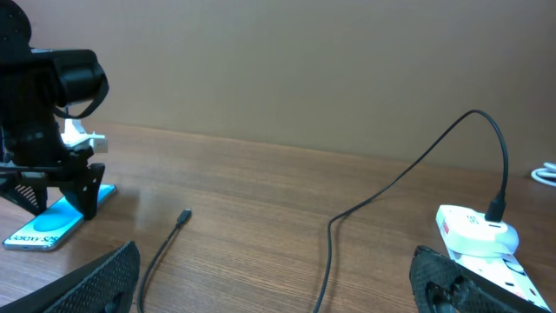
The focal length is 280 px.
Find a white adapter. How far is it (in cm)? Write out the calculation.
Location: (475, 237)
Opposite edges: (471, 255), (481, 213)
Size in pixels = sqrt((481 - 471)^2 + (255 - 213)^2) = 43 px
Actual size ≈ 5.1 cm
Depth = focal length * actual size / size in pixels = 280 * 5.1 / 43 = 33.2 cm
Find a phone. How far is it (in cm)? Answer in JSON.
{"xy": [49, 229], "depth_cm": 36.9}
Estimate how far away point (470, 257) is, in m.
0.310
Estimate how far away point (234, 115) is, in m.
0.670
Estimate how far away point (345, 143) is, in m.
0.620
